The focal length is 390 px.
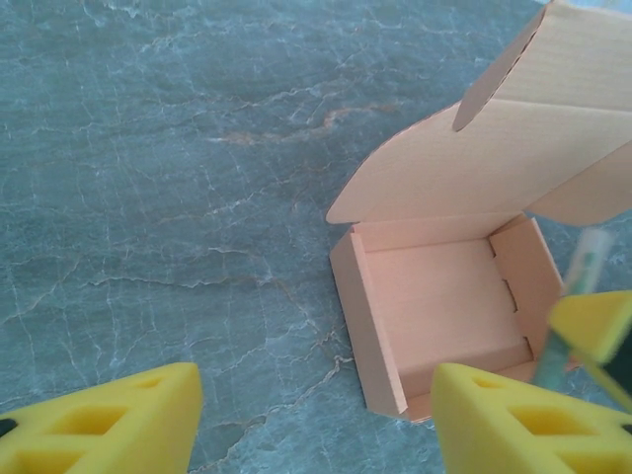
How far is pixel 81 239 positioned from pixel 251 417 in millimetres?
135

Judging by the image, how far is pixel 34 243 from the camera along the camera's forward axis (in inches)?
8.01

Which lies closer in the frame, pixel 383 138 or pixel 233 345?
pixel 233 345

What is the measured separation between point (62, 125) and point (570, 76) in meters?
0.263

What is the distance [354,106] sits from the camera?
0.324 meters

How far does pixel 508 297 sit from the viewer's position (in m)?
0.305

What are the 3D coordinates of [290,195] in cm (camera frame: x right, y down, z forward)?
(-1.4, -3.0, 27.1)

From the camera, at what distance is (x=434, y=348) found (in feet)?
0.866

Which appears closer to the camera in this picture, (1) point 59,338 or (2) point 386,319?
(1) point 59,338

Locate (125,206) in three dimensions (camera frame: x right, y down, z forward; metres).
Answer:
(-0.109, -0.018, 0.227)

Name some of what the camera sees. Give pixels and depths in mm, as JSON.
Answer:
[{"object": "paper box", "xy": [444, 296], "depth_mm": 283}]

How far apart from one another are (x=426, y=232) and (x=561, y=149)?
0.091m

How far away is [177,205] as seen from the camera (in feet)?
0.783

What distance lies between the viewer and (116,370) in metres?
0.196

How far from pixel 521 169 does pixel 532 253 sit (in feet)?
0.321

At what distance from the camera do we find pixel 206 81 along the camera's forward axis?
0.281m

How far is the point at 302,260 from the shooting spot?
25.5 centimetres

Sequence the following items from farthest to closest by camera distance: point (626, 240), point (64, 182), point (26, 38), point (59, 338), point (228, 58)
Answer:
point (626, 240) > point (228, 58) > point (26, 38) > point (64, 182) > point (59, 338)
